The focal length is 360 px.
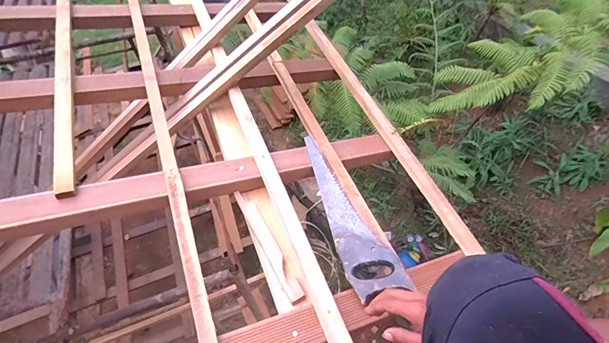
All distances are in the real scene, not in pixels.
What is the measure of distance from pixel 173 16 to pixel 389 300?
3.600ft

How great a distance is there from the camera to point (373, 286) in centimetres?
66.6

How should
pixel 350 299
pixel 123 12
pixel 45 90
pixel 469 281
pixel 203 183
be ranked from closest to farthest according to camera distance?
pixel 469 281
pixel 350 299
pixel 203 183
pixel 45 90
pixel 123 12

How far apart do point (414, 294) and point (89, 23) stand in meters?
1.22

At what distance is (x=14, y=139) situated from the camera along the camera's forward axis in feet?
5.68

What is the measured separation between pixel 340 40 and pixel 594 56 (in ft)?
4.07

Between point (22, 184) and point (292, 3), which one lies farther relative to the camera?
point (22, 184)

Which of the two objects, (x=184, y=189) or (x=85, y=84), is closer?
(x=184, y=189)

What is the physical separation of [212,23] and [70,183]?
26.00 inches

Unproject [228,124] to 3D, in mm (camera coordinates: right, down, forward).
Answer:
(-211, -129, 994)

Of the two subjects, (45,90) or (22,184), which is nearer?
(45,90)

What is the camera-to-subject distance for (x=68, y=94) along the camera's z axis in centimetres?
83.6

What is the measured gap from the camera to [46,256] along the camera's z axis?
54.00 inches

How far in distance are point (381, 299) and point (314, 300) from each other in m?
0.16

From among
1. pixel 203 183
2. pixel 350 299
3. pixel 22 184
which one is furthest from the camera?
pixel 22 184

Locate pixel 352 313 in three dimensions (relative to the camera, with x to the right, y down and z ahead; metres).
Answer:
(0.088, 0.258, 0.655)

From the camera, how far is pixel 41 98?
2.799 feet

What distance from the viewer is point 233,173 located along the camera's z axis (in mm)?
819

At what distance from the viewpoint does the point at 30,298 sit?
131.6 cm

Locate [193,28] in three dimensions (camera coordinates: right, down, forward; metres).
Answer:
(-0.371, -0.478, 1.203)

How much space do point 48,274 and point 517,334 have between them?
1.60 m

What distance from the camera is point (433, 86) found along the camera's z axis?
7.995 feet

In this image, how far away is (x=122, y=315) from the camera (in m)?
1.27
